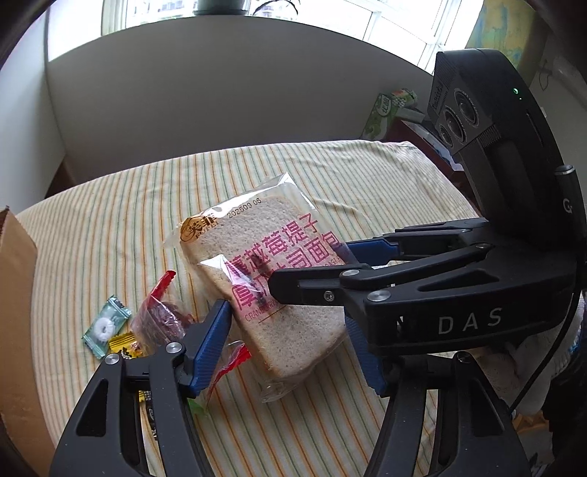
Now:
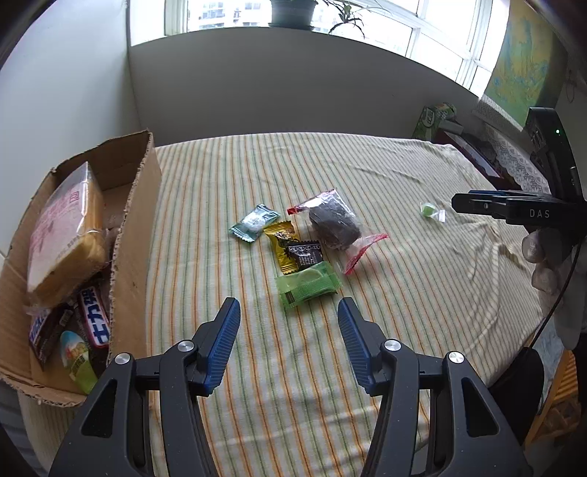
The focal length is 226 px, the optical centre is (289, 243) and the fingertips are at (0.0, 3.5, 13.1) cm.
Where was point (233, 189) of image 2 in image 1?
[89, 271]
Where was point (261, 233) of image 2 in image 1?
[110, 347]
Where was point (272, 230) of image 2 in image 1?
[118, 344]
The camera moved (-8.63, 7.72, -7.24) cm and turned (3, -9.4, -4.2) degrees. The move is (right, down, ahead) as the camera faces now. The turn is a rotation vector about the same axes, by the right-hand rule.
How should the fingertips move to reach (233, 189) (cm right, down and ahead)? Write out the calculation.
In image 1: (89, 271)
Lens distortion: too large to triangulate
Depth by eye ~ 23.0 cm
Right of the camera ~ -5.9 cm
Down from the camera ~ -5.8 cm
From the fingertips = (right, down, depth) - fingertips = (-5.9, -5.8, 23.0) - (0.0, 3.5, 13.1) = (-5.9, -9.3, 9.9) cm
Between the fingers? no
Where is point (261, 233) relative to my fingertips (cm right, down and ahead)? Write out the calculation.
In image 1: (110, 347)
Lens distortion: too large to triangulate
Depth by eye ~ 19.6 cm
Right of the camera = (x - centre x) * depth / focal length = (261 - 289) * 19.6 / 226 = -2.4 cm
Down from the camera = (y - centre y) * depth / focal length = (233 - 243) * 19.6 / 226 = -0.9 cm
From the fingertips = (right, down, depth) - fingertips = (-2.4, -0.9, 19.6) - (0.0, 3.5, 13.1) = (-2.4, -4.4, 6.5) cm
Between the fingers? no
